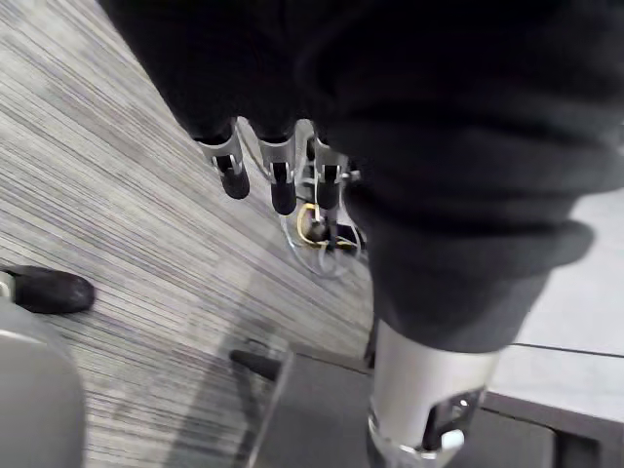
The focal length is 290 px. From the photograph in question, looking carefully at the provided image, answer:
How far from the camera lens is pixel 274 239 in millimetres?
741

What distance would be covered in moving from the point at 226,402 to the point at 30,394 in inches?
23.38

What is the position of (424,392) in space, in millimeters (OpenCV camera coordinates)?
(28, 39, 78)

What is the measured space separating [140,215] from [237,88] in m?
0.577

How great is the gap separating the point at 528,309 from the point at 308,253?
2.489 ft

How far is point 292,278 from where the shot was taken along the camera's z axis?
2.507 ft

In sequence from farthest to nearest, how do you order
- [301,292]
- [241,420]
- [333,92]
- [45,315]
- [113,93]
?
[301,292] → [241,420] → [113,93] → [45,315] → [333,92]

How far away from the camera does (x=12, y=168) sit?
437 millimetres

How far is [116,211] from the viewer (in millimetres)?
522

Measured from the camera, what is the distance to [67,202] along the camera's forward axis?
1.571 ft

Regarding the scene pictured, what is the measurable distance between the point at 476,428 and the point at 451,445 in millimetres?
193

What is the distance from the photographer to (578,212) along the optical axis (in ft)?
2.300

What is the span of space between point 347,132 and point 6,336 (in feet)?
0.458

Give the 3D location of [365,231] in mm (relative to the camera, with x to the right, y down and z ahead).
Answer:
(10, -3, 61)

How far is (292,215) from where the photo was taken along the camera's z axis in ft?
2.557

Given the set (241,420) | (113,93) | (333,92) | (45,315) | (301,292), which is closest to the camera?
(333,92)

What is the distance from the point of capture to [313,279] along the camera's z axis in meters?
0.811

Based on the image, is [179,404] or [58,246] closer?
[58,246]

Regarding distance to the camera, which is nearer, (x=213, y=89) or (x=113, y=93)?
(x=213, y=89)

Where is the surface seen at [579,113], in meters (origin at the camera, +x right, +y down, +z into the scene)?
(0.033, -0.017, 0.037)

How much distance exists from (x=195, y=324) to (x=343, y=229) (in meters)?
0.451

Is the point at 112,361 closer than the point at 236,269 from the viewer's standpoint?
Yes

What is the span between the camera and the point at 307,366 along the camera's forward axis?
1.360 ft
